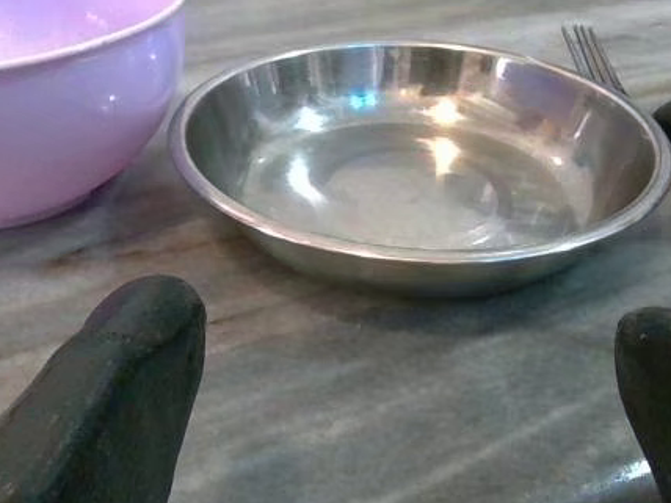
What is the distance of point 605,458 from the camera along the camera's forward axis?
0.133 metres

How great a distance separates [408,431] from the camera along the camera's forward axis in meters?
0.140

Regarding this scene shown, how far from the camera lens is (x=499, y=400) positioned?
0.481 feet

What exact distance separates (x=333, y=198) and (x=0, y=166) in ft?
0.331

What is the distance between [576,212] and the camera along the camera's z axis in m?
0.209

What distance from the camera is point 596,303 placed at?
0.174 m

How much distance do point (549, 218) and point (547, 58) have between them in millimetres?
161

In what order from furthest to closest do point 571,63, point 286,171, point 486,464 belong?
point 571,63 → point 286,171 → point 486,464

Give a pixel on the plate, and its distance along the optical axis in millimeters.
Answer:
(422, 157), 242 millimeters

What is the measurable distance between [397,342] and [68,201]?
0.360 feet

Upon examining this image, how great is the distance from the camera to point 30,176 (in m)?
0.178

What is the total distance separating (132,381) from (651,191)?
0.498 ft

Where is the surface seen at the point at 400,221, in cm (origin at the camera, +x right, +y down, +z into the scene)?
(2.2, -1.0, 21.4)

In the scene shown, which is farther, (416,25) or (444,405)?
(416,25)

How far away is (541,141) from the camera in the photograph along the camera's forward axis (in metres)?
0.237

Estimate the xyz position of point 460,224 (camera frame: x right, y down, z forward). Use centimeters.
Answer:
(4.2, -0.9, 21.2)

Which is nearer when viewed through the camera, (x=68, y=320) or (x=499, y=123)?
(x=68, y=320)

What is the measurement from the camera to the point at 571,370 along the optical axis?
0.153 meters
